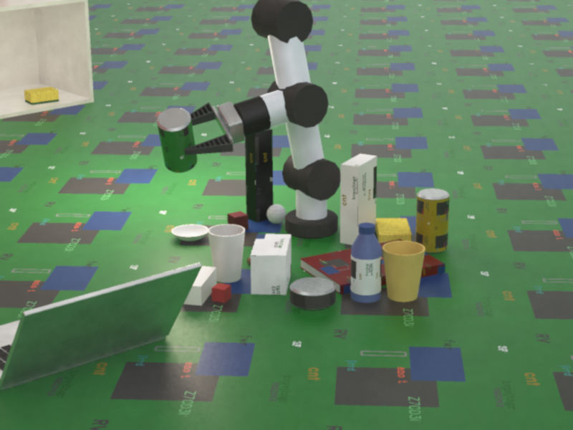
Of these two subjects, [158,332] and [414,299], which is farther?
[414,299]

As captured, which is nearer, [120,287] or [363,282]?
[120,287]

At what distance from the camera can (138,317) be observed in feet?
6.378

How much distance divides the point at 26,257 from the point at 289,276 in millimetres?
557

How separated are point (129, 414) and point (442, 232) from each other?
2.894 feet

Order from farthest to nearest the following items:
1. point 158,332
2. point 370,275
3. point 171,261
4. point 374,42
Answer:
point 374,42
point 171,261
point 370,275
point 158,332

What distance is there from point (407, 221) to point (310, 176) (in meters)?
0.236

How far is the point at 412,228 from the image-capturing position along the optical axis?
2601 millimetres

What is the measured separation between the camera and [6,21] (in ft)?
12.635

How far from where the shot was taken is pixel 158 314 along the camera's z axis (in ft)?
6.490

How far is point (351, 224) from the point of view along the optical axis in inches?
97.91

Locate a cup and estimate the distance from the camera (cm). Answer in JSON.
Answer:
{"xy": [403, 269], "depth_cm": 217.9}

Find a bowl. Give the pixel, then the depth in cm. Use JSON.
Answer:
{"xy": [190, 232], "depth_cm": 257.1}

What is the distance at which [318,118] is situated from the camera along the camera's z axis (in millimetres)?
2383

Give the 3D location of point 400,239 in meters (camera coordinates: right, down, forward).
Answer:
(0.237, 0.051, 2.474)

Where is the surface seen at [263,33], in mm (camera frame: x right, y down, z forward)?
(-45, -366, 2407)

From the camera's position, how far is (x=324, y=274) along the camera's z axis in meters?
2.292

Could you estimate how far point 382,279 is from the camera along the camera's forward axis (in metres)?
2.281

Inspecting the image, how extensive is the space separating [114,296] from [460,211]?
3.582ft
